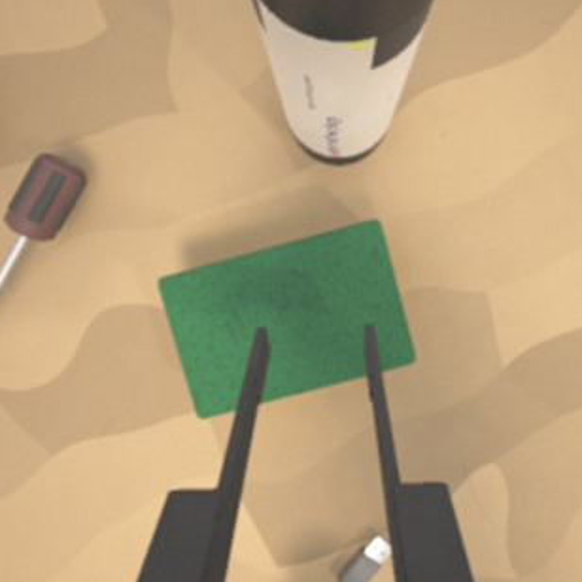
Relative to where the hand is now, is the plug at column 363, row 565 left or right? Right
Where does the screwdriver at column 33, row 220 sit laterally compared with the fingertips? 14 cm to the left
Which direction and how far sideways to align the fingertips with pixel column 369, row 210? 3 cm to the right
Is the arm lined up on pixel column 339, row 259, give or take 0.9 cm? No
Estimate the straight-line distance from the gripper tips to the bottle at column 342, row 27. 10 cm
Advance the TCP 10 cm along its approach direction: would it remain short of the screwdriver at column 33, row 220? No
